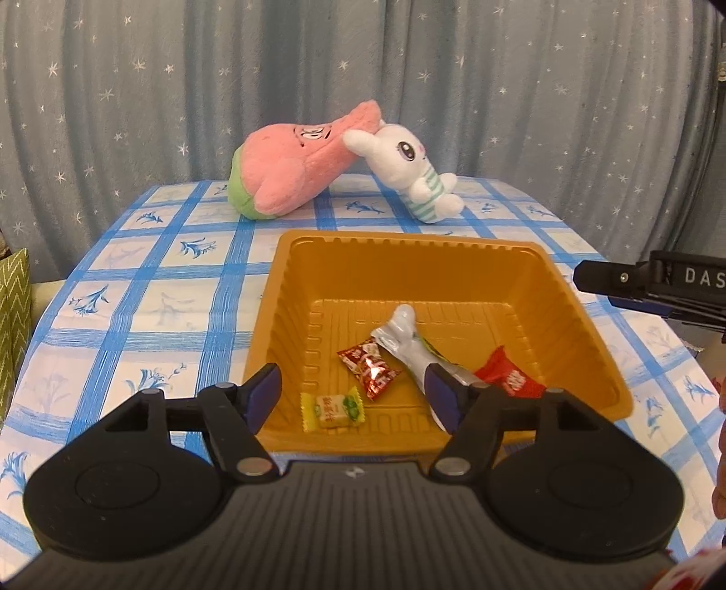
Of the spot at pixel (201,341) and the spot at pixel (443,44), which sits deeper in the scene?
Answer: The spot at pixel (443,44)
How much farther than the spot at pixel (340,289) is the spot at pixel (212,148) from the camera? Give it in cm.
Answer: Approx. 28.5 centimetres
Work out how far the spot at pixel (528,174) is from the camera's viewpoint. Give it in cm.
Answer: Approx. 76.4 centimetres
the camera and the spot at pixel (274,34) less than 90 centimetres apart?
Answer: Yes
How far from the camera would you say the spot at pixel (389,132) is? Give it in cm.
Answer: Approx. 42.6 centimetres
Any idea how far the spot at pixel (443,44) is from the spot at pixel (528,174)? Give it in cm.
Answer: Approx. 40.9 centimetres
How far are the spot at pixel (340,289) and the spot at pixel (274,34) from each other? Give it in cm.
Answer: Approx. 56.4 centimetres
